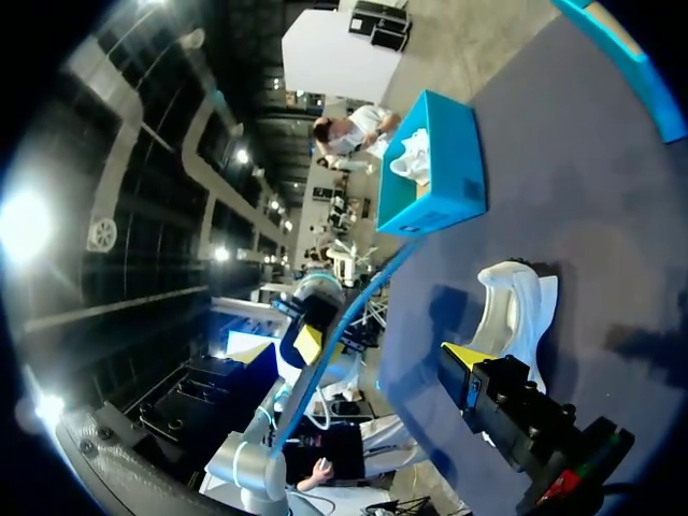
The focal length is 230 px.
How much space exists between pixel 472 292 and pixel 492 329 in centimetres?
16.7

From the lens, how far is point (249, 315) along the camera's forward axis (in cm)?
610.6

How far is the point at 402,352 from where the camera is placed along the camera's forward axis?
29.80 inches

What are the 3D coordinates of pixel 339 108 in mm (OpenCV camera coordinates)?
(-608, -4782, 5718)

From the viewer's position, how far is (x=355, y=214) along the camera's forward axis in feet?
20.925

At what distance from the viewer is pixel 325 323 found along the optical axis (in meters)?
0.282

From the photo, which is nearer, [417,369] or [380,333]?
[417,369]

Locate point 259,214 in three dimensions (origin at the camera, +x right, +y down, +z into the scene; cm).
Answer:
(-342.9, -172.3, 715.7)

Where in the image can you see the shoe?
[513,306]

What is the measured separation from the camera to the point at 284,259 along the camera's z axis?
24.204ft

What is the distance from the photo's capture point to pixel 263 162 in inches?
277.86

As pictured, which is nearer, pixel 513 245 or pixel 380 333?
pixel 513 245

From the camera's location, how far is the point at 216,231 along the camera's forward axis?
5.635 meters

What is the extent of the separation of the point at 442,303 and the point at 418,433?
40.5 cm

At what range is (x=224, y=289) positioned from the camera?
20.665 ft

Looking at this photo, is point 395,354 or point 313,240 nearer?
point 395,354

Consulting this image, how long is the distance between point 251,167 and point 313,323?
26.559 feet

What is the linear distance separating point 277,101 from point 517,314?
25.573 feet
